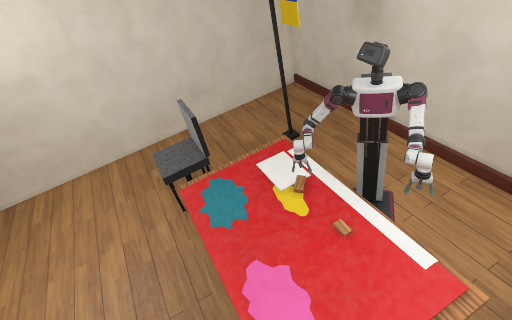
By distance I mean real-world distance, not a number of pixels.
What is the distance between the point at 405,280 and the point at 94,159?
3.994 meters

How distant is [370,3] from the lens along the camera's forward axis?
301.1 centimetres

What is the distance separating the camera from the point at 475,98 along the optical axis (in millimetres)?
2501

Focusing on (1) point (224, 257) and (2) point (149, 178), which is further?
(2) point (149, 178)

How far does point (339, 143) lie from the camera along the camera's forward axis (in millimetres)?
3526

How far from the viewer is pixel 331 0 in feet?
11.398

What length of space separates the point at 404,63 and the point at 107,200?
3631 mm

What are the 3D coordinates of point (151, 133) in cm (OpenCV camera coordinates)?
(-150.5, -38.2, 426.8)

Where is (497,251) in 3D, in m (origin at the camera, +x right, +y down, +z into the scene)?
(1.798, 0.681, 2.206)

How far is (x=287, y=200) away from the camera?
195.2 centimetres

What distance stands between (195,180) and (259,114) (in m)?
2.299

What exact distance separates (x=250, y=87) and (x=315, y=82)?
3.301 ft

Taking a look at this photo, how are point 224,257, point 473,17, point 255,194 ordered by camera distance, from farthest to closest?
point 473,17
point 255,194
point 224,257

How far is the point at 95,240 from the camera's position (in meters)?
3.098

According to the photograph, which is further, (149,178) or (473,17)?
(149,178)

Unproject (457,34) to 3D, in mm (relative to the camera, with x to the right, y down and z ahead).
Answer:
(1633, -1017, 2401)

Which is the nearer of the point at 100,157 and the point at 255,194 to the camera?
the point at 255,194

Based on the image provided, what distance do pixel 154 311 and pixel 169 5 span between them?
10.875ft

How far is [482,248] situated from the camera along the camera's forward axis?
2.245 metres

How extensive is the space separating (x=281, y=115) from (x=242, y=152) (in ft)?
2.991

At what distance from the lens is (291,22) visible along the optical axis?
2819 mm

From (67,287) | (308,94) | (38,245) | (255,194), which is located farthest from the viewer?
(308,94)

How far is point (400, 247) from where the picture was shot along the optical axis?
5.095ft
